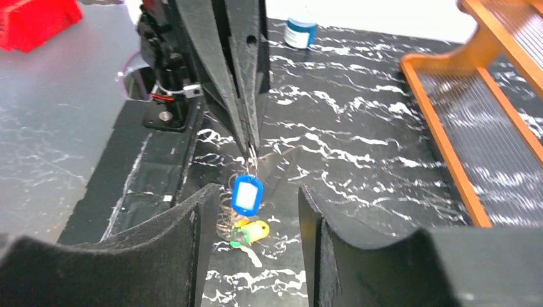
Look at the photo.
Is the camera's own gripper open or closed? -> Open
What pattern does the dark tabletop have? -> White marble-like veins
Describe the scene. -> A black gripper is seen from a wrist camera above a dark surface with white veins. Another robot arm with long, thin jaws reaches down to a blue tag with a white center, near a yellow and green item. An orange-framed object is at the right, and a red object is at the upper left.
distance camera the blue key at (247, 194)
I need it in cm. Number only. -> 19.3
